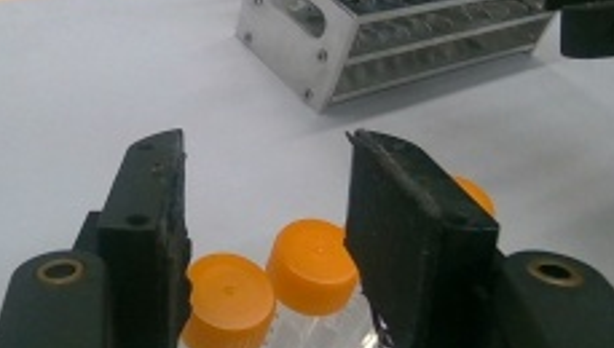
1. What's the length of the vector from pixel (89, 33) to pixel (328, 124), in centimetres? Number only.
17.7
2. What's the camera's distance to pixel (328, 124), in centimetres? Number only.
38.6
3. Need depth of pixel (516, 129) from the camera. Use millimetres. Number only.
438
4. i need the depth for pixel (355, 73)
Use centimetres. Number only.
38.6
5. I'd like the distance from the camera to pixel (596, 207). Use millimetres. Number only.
395
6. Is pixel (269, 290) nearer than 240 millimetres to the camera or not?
Yes.
